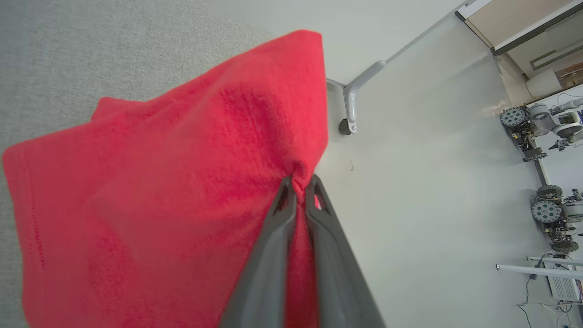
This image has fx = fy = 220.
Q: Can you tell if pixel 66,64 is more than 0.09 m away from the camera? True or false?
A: True.
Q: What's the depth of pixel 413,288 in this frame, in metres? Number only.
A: 0.97
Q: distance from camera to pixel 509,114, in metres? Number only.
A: 2.36
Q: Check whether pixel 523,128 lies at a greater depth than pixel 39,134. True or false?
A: True.
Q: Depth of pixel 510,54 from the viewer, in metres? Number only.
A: 3.10
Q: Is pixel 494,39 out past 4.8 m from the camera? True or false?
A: False.
